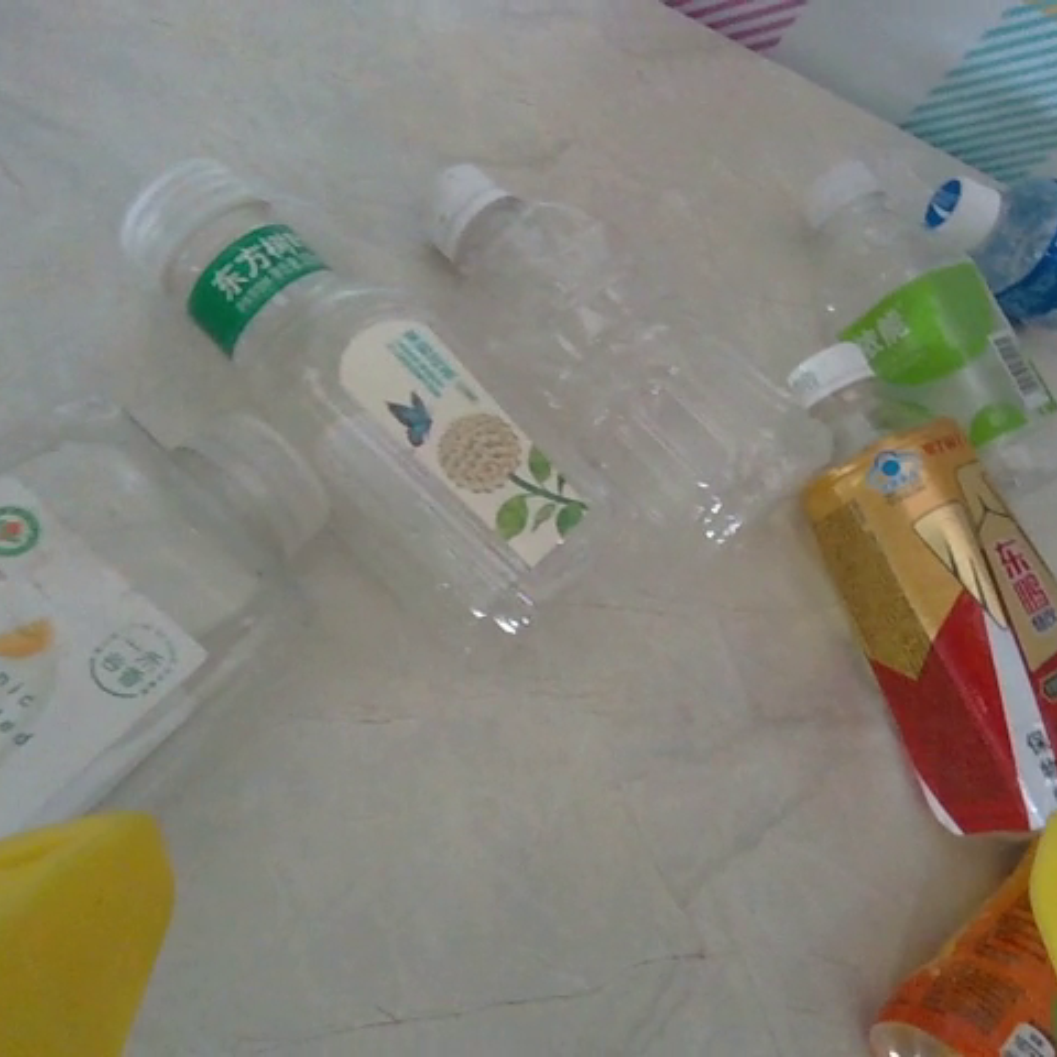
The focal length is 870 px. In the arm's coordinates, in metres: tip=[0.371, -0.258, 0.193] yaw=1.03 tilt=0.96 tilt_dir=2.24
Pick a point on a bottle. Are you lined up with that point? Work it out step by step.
Bottle: at (93, 584)
Where the gripper would land if lowered straight down: (317, 893)
Offset right in the picture: about -0.065 m
Offset up in the picture: about 0.061 m
Picture right, in the arm's axes = (cos(yaw), sin(yaw)) = (cos(1.03), sin(1.03)) = (0.515, 0.857)
Picture up, in the arm's axes = (-sin(yaw), cos(yaw)) = (-0.857, 0.515)
Move = offset right * picture right + offset up * picture up = -0.065 * (0.515, 0.857) + 0.061 * (-0.857, 0.515) = (-0.086, -0.024) m
New position = tip + move = (0.371, -0.258) + (-0.086, -0.024) = (0.285, -0.282) m
Length of the move = sqrt((-0.086)^2 + (-0.024)^2) = 0.089 m
Lined up (within 0.02 m)? 0.089 >= 0.02, so no
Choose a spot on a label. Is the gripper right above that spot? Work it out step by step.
Label: at (36, 659)
Where the gripper would land if lowered straight down: (317, 893)
Offset right in the picture: about -0.072 m
Offset up in the picture: about 0.044 m
Picture right, in the arm's axes = (cos(yaw), sin(yaw)) = (cos(1.03), sin(1.03)) = (0.515, 0.857)
Picture up, in the arm's axes = (-sin(yaw), cos(yaw)) = (-0.857, 0.515)
Move = offset right * picture right + offset up * picture up = -0.072 * (0.515, 0.857) + 0.044 * (-0.857, 0.515) = (-0.075, -0.039) m
New position = tip + move = (0.371, -0.258) + (-0.075, -0.039) = (0.296, -0.297) m
Length of the move = sqrt((-0.075)^2 + (-0.039)^2) = 0.085 m
Lined up (within 0.02 m)? 0.085 >= 0.02, so no
